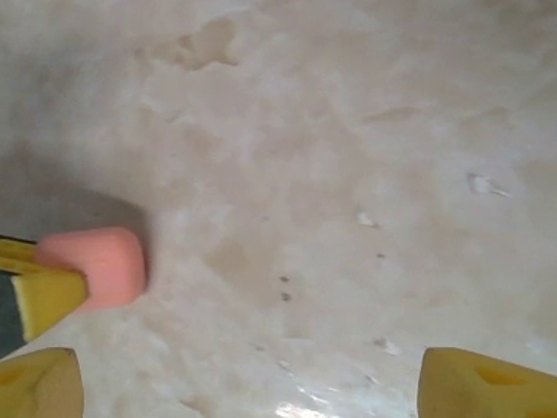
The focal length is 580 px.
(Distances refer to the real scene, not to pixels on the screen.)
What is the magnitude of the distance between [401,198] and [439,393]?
6.57 inches

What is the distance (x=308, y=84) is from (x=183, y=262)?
117mm

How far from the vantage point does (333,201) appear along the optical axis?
0.876 ft

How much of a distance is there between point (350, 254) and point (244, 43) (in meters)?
0.120

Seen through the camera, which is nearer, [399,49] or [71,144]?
[399,49]

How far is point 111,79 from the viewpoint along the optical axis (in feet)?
1.143

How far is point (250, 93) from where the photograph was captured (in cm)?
29.2

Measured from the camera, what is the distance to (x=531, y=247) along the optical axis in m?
0.223

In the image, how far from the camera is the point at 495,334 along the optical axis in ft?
0.756

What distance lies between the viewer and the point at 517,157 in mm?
224

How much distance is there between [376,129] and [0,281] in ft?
0.633

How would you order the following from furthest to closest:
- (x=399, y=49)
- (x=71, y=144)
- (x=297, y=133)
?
(x=71, y=144)
(x=297, y=133)
(x=399, y=49)

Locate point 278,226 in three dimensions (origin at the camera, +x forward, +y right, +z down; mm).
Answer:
(283, 0, 8)

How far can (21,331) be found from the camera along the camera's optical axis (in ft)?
0.940

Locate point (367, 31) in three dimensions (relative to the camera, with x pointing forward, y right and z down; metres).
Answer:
(0.256, 0.040, -0.079)

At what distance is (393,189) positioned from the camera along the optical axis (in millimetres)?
252

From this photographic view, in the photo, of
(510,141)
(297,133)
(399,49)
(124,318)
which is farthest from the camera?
(124,318)

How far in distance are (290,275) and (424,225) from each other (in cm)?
7.0

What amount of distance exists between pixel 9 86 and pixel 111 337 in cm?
20.1

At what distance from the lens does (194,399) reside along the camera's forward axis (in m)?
0.313

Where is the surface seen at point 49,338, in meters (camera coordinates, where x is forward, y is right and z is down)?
(0.381, -0.150, 0.085)

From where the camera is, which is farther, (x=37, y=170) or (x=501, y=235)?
(x=37, y=170)

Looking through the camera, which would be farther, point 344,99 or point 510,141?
point 344,99
